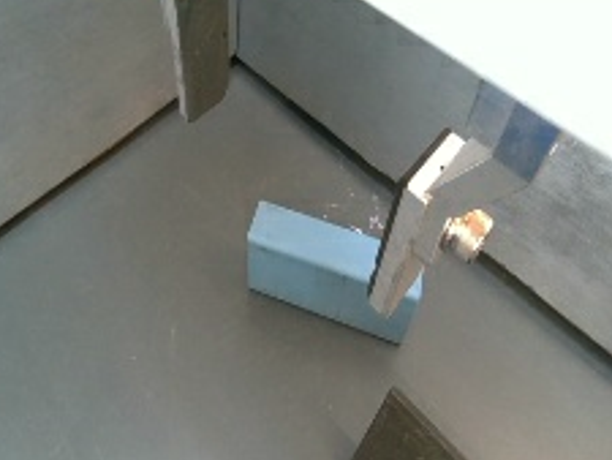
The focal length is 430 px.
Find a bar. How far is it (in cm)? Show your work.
Pixel: (330, 265)
Edges: (248, 238), (418, 303)
Apparent span = √((418 − 248)² + (303 − 238)²) = 182 px
Real span ≈ 9.9 cm
Distance from the camera = focal length × real span ÷ apparent span = 430 × 9.9 ÷ 182 = 23.4 cm
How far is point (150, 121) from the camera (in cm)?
35.7
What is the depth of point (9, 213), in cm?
29.8
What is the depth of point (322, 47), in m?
0.345
